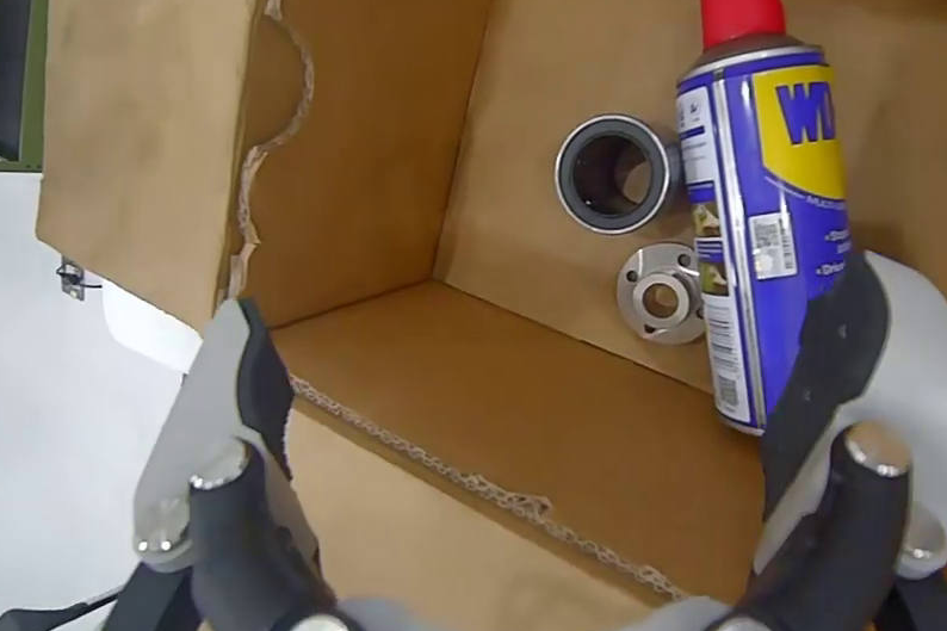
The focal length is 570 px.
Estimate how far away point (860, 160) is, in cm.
26.6
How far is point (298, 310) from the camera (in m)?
0.281
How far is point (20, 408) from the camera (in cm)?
182.7
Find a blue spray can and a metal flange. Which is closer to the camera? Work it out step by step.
Blue spray can: pixel (768, 199), depth ≈ 22.5 cm
Metal flange: pixel (661, 294), depth ≈ 31.0 cm
Depths: 22.5 < 31.0
Closer to the camera: blue spray can
